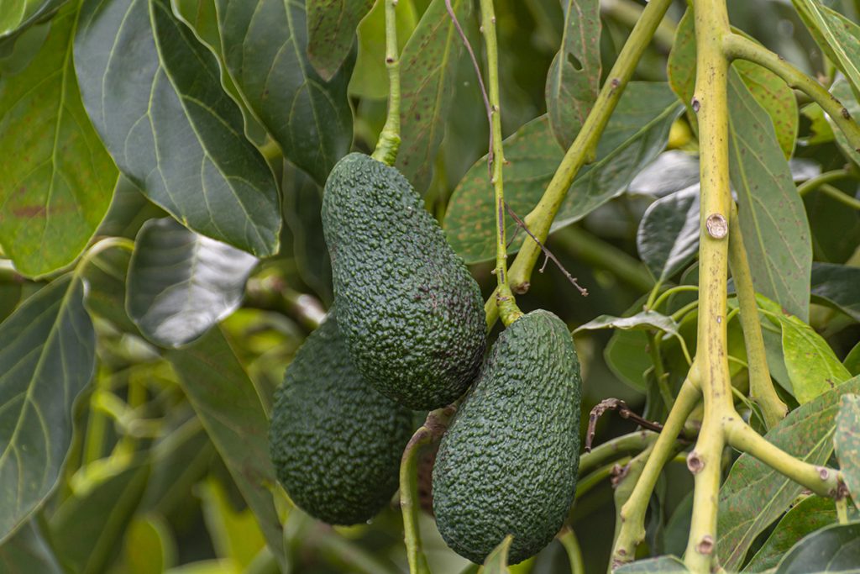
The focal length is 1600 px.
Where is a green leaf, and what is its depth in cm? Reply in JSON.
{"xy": [768, 206], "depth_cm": 73.1}
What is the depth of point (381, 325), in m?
0.623
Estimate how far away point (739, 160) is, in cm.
74.5
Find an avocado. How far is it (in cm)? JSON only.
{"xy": [399, 287], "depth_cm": 62.6}
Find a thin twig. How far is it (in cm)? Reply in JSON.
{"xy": [547, 253], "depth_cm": 65.2}
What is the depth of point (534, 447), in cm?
60.3
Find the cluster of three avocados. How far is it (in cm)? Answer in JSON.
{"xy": [424, 370], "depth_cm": 62.3}
